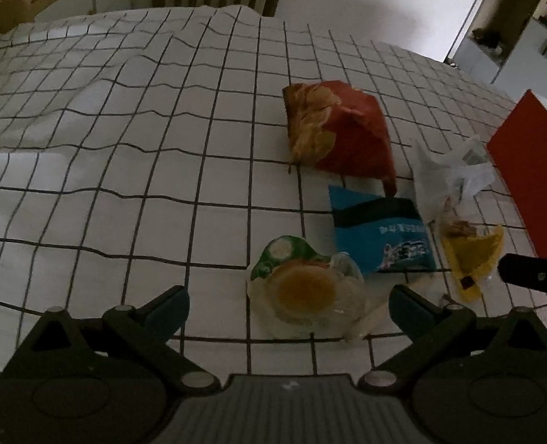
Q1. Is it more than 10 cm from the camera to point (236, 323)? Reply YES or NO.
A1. YES

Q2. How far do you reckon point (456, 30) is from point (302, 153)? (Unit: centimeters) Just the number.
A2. 127.0

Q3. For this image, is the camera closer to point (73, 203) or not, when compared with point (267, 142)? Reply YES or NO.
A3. YES

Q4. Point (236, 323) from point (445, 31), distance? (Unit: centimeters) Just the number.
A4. 134.9

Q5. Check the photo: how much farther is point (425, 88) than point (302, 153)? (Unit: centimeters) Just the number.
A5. 17.9

